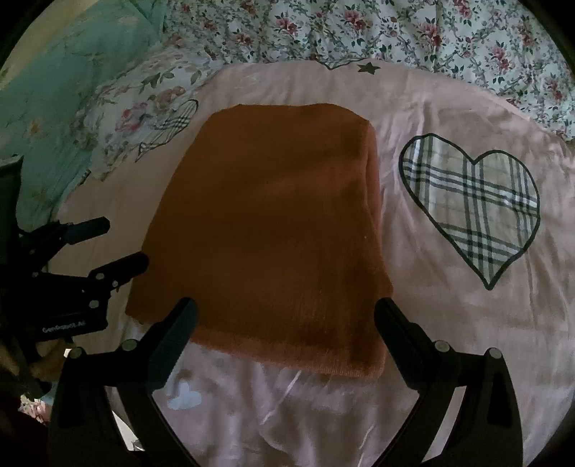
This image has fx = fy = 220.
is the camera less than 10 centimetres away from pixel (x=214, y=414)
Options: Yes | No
No
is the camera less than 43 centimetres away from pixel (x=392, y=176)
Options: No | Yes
Yes
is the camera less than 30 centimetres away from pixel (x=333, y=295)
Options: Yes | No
Yes
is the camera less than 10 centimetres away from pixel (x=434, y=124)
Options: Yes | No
No
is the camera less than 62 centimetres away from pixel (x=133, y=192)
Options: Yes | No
Yes
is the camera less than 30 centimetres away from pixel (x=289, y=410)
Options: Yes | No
Yes
